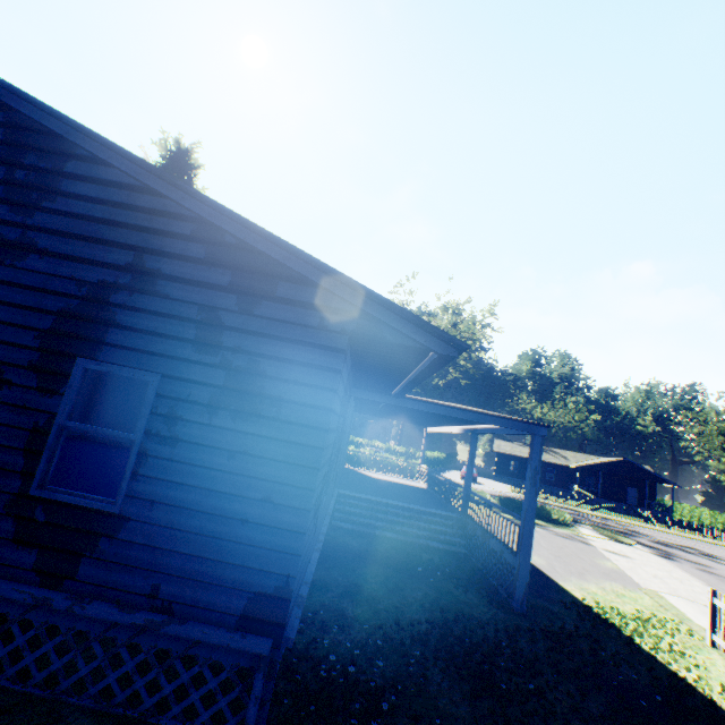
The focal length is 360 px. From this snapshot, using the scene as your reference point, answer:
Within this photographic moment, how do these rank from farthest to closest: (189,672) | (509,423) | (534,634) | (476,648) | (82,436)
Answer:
(82,436)
(509,423)
(534,634)
(476,648)
(189,672)

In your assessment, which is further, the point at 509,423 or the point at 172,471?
the point at 509,423

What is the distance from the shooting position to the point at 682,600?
11727 mm

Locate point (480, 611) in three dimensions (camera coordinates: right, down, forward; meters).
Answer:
(2.63, 5.53, 8.05)

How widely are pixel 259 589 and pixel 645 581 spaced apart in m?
16.1

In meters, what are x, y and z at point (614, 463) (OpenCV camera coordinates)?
(32.31, 13.00, 46.47)

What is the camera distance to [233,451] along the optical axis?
4184 millimetres

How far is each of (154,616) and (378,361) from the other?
4103 mm

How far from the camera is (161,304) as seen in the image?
14.7 feet

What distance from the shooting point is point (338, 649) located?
5602 millimetres

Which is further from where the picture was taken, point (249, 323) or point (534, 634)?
point (534, 634)

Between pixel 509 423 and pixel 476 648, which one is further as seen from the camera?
pixel 509 423

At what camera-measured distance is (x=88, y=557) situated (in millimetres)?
3957

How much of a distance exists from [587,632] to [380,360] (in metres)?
7.91

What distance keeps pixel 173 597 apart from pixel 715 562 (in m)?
30.2

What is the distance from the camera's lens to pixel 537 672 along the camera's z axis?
609cm

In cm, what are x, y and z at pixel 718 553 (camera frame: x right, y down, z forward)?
(2511, 1345, 2555)

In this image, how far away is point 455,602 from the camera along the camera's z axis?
8258 mm

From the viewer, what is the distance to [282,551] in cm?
400

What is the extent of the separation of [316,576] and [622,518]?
40.4 m

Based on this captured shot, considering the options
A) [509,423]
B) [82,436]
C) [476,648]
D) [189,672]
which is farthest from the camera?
[82,436]

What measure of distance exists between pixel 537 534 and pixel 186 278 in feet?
67.7

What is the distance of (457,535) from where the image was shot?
1267 centimetres
